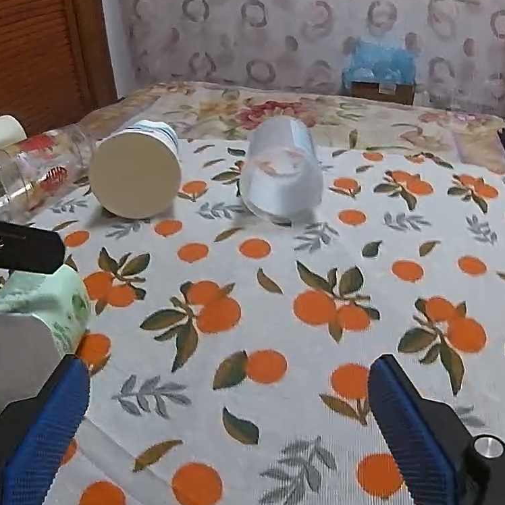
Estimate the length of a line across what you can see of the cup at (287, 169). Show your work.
Physical size ≈ 5.5 cm
Opposite edges: (243, 169), (320, 169)
Size in the image = 320 − 243 = 77 px
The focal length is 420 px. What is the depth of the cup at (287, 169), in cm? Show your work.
Depth = focal length × physical size ÷ size in the image = 420 × 5.5 ÷ 77 = 30.0 cm
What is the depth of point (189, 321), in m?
0.229
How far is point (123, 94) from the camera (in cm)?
239.9
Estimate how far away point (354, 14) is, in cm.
176.3
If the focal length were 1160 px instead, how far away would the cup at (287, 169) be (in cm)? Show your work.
Depth = focal length × physical size ÷ size in the image = 1160 × 5.5 ÷ 77 = 82.9 cm
